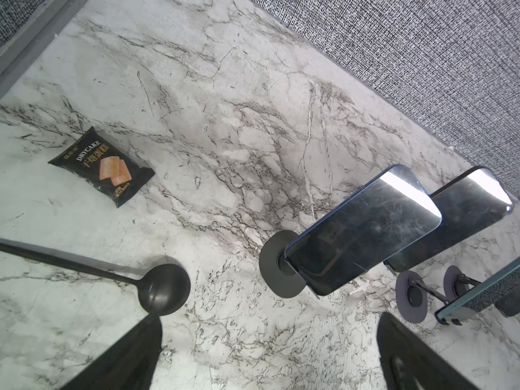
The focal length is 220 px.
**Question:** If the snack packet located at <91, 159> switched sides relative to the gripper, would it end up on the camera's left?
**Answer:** no

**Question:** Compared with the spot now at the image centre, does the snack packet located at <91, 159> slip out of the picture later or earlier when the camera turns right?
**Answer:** earlier

